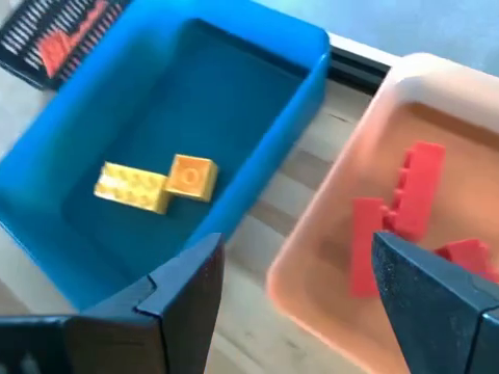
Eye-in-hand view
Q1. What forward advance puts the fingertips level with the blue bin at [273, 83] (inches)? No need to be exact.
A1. 9 inches ahead.

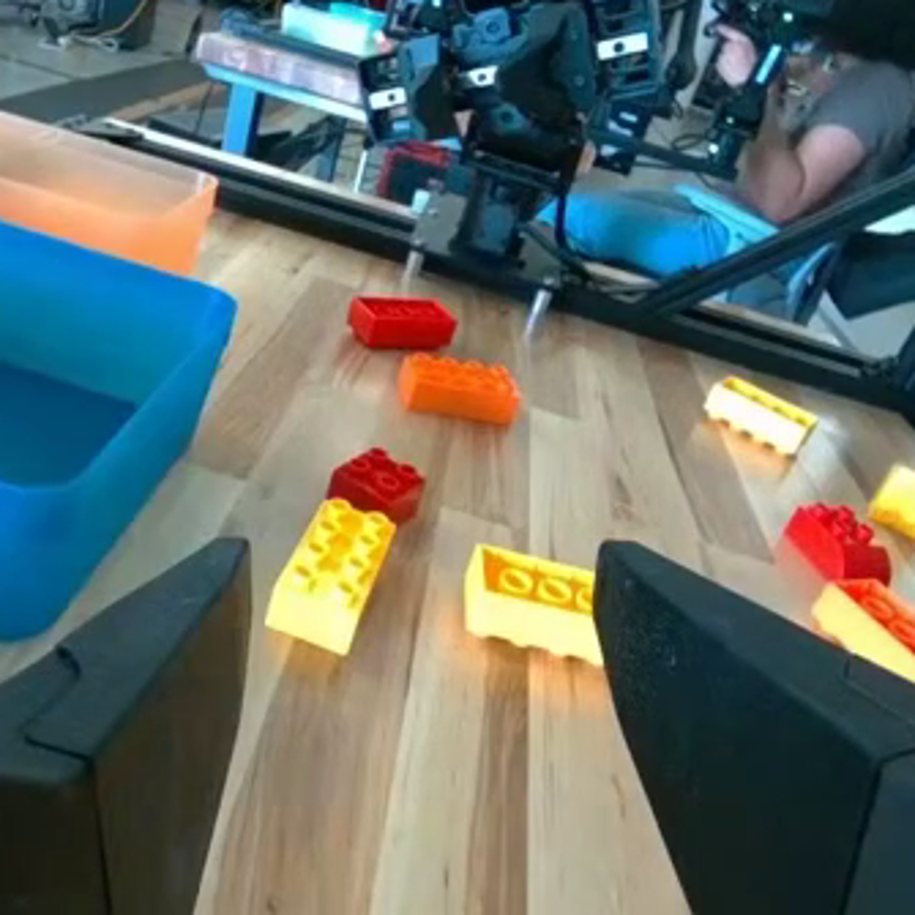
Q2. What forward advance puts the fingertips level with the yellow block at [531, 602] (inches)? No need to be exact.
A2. 8 inches ahead.

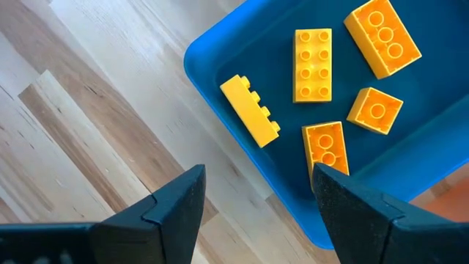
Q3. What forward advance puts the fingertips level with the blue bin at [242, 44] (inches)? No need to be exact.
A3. 6 inches ahead.

